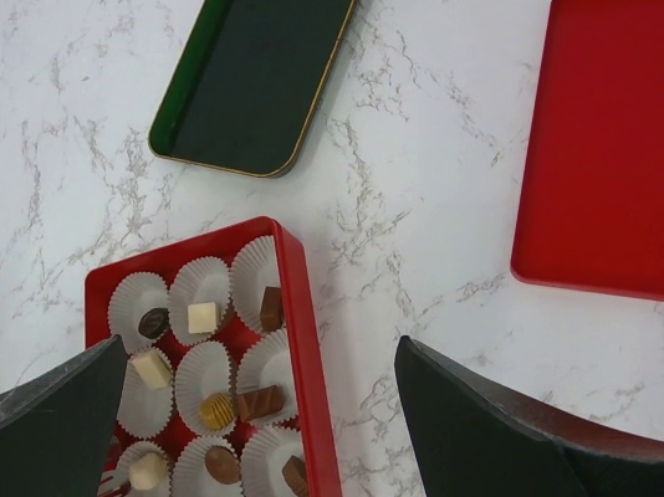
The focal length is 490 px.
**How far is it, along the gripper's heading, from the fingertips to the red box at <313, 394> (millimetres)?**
~93 millimetres

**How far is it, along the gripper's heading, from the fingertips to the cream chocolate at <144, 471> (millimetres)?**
~70 millimetres

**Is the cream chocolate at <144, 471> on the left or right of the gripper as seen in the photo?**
left

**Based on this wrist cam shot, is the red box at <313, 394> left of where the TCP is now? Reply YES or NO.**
NO

